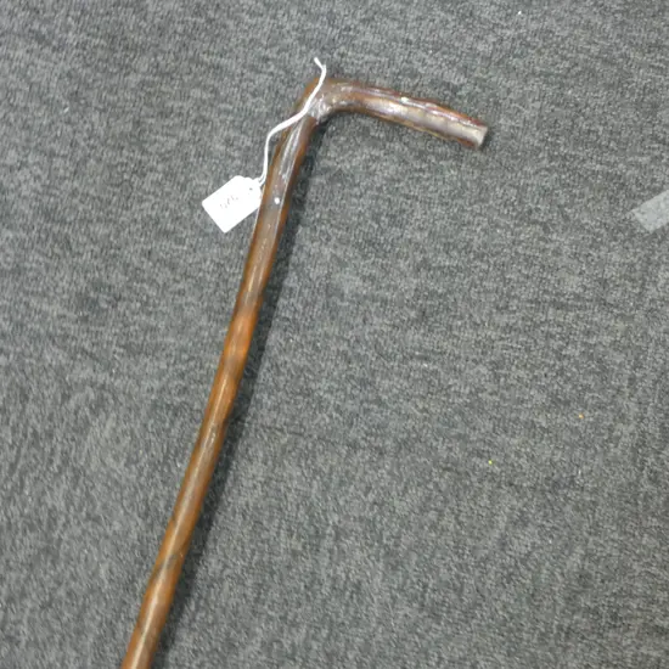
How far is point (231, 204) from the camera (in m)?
1.47
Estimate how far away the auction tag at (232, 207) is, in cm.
147.3
